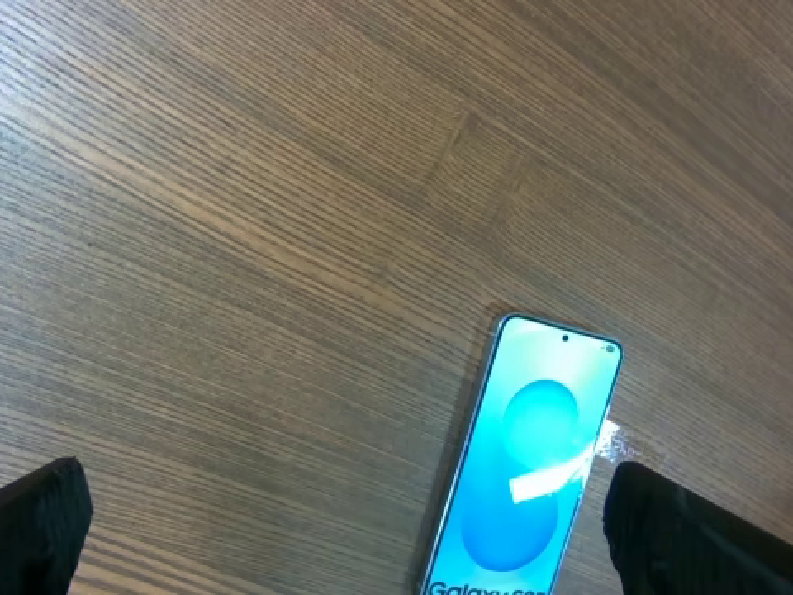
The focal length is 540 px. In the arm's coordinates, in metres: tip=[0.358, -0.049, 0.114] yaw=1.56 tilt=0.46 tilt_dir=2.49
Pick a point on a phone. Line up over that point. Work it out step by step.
Phone: at (544, 395)
Going straight down, the gripper lands at: (265, 352)
Offset right in the picture ≈ 0.128 m
Offset up in the picture ≈ -0.025 m
Picture right, in the arm's axes = (cos(yaw), sin(yaw)) = (cos(1.56), sin(1.56)) = (0.011, 1.000)
Picture up, in the arm's axes = (-sin(yaw), cos(yaw)) = (-1.000, 0.011)
Move = offset right * picture right + offset up * picture up = 0.128 * (0.011, 1.000) + (-0.025) * (-1.000, 0.011) = (0.026, 0.128) m
Target = tip + move = (0.358, -0.049) + (0.026, 0.128) = (0.384, 0.079) m
Distance to move = sqrt(0.026^2 + 0.128^2) = 0.131 m
Lined up already (within 0.02 m)? 0.131 >= 0.02, so no
